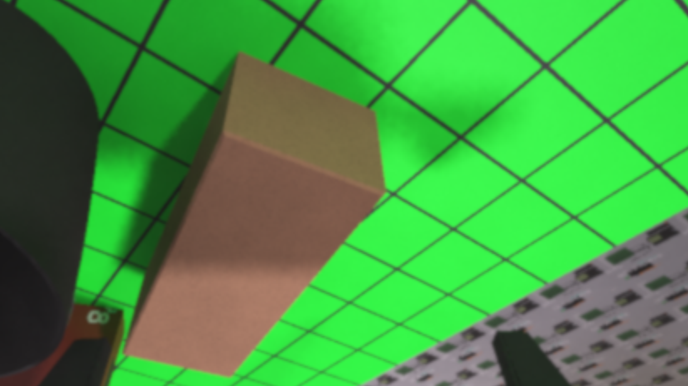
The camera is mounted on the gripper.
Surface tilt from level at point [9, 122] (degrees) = 81
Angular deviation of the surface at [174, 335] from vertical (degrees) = 90
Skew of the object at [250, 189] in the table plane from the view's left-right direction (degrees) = 61
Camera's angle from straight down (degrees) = 44
